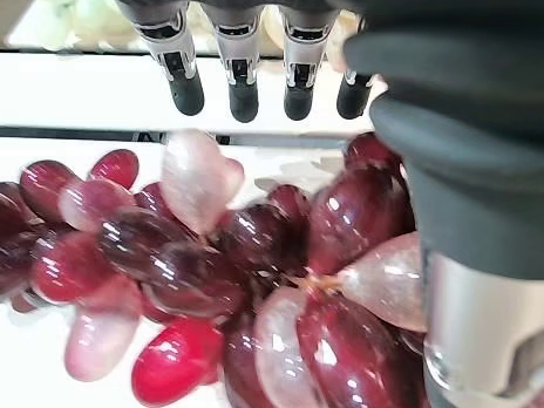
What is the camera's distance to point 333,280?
0.124m

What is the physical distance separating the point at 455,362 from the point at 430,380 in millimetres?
11

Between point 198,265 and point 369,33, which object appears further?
point 198,265

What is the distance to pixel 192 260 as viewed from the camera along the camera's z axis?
0.137 metres

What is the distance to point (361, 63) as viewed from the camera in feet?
0.202

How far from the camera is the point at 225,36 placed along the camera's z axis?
14.0 centimetres

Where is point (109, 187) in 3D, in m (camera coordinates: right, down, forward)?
(-0.078, -0.008, 0.176)

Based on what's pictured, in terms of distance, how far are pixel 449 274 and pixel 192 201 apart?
0.378 ft

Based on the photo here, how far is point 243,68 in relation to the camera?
0.154 metres

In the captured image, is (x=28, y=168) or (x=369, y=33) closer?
(x=369, y=33)

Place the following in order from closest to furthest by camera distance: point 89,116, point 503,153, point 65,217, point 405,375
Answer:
point 503,153 → point 405,375 → point 65,217 → point 89,116

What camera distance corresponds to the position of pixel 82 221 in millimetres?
166

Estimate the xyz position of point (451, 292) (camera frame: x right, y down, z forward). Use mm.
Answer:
(33, 16, 68)

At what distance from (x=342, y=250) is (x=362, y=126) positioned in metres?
0.116

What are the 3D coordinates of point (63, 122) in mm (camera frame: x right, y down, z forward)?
(-134, -53, 236)

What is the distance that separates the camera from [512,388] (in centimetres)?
7.5

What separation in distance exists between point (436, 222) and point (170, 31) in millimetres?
103

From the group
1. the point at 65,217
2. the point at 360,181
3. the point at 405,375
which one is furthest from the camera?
the point at 65,217

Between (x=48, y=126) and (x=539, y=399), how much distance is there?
0.278 meters

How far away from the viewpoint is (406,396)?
10.0 centimetres

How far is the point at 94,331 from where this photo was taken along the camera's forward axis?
150 mm

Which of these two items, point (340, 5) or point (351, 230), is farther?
point (351, 230)

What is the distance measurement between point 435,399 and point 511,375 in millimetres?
19
